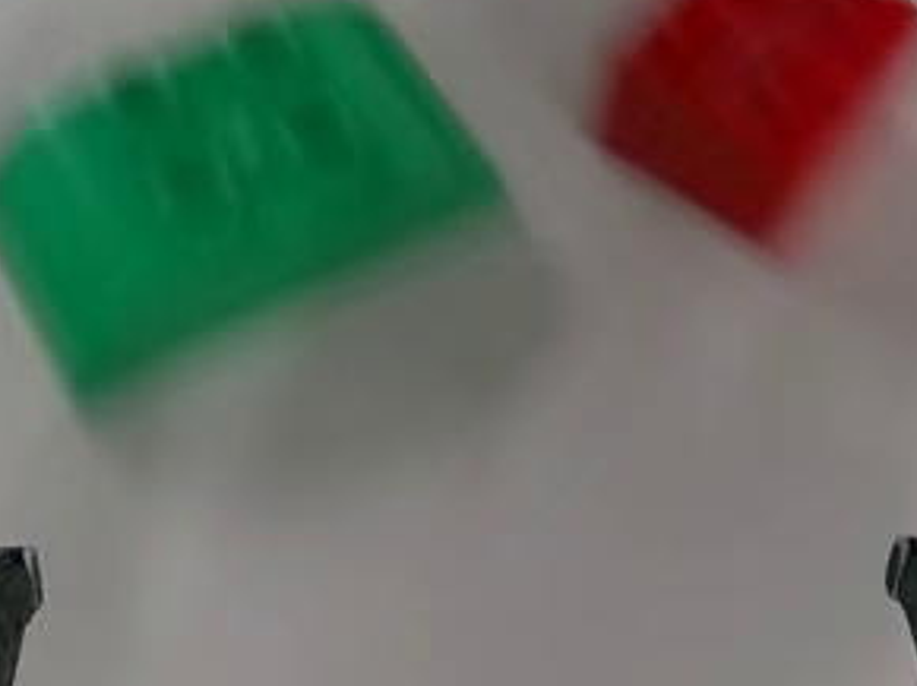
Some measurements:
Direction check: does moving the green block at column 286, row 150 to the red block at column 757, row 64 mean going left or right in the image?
Right
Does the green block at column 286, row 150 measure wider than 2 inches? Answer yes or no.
No
